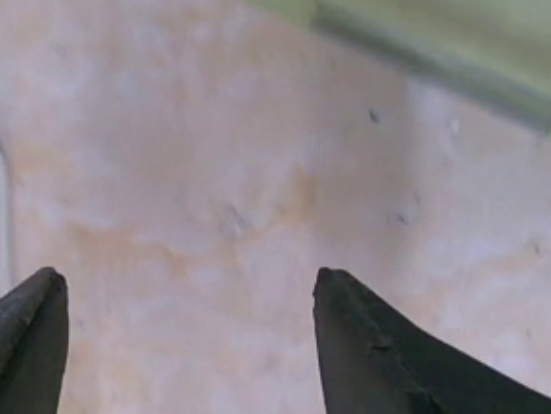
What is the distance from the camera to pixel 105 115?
277mm

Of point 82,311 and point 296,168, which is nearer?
point 296,168

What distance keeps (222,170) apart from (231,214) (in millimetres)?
16

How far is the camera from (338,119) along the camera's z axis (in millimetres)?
255

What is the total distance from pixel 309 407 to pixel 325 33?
0.130 m

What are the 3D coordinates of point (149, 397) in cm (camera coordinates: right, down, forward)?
(-4.8, 7.2, 28.3)

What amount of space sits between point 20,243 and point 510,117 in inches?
7.42

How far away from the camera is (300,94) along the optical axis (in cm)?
25.7

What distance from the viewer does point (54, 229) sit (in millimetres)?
288

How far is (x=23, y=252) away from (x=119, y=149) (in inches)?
2.36

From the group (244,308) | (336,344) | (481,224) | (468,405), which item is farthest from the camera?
(244,308)

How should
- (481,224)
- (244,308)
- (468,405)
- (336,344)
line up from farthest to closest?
(244,308), (481,224), (336,344), (468,405)

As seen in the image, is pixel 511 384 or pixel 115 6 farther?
pixel 115 6

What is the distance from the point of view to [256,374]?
10.68 inches

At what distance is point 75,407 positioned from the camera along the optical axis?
293 millimetres

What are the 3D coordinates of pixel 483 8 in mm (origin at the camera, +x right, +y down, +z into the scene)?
(44, -42, 160)

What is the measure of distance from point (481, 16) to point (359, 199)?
4.05 inches

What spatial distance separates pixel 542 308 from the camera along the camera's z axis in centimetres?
24.3

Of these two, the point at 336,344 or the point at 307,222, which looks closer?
the point at 336,344

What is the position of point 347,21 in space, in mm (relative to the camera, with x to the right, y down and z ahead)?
(24, -62, 250)

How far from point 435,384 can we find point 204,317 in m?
0.191

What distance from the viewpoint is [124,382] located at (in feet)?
0.939

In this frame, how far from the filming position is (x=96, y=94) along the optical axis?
278 millimetres
